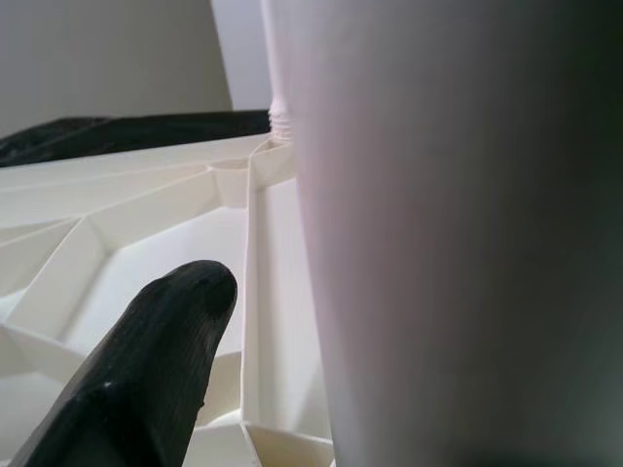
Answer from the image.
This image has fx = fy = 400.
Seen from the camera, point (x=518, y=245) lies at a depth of 0.08m.
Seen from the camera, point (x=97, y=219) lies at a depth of 0.28m.
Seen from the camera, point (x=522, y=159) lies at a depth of 0.08m.
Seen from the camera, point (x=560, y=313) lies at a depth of 0.08m.
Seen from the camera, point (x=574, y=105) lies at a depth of 0.08m.
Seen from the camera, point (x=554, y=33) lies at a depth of 0.08m.
